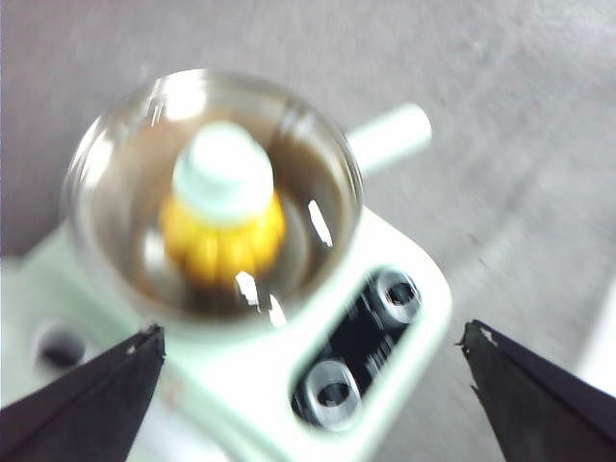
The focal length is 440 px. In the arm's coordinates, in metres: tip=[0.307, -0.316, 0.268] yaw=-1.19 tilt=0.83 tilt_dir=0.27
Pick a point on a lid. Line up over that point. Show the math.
Lid: pixel (217, 184)
Going straight down, the gripper lands at: (286, 402)
Error right in the image: about -0.042 m
Error up in the image: about 0.087 m
Image right, in the arm's axes = (cos(yaw), sin(yaw)) = (cos(-1.19), sin(-1.19)) = (0.372, -0.928)
Image up, in the arm's axes = (-sin(yaw), cos(yaw)) = (0.928, 0.372)
Move = error right * image right + error up * image up = -0.042 * (0.372, -0.928) + 0.087 * (0.928, 0.372) = (0.065, 0.071) m
Goal = tip + move = (0.307, -0.316) + (0.065, 0.071) = (0.372, -0.245) m
Distance to move = sqrt(0.065^2 + 0.071^2) = 0.096 m
Lined up already (within 0.02 m)? 0.096 >= 0.02, so no
